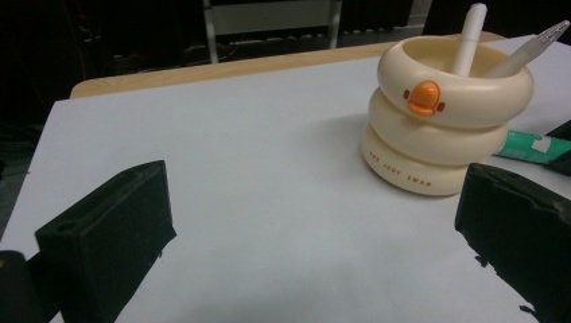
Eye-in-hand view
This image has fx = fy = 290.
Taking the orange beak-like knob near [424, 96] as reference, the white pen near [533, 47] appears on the right side in the photo.
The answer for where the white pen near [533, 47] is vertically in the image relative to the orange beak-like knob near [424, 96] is up.
